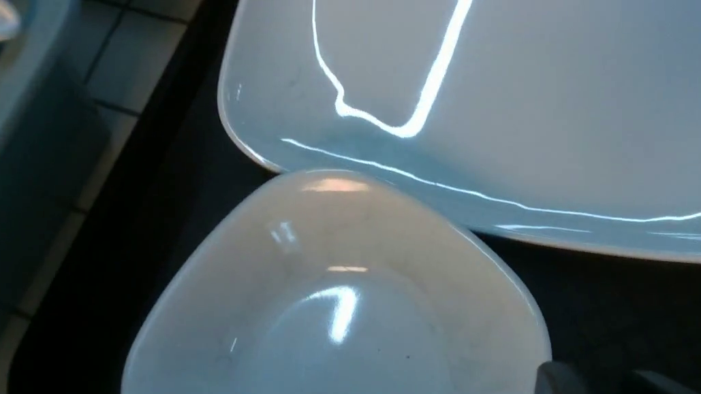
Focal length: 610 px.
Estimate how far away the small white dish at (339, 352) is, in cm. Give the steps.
Real span ~ 13.2 cm
Opposite edges: (140, 330), (546, 330)
Span in pixels = 546 - 140 = 406 px
Depth = focal length * real span / span in pixels = 610 * 13.2 / 406 = 19.8 cm
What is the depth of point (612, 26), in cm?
23.8
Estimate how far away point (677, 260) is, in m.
0.198
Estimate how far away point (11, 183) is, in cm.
20.2
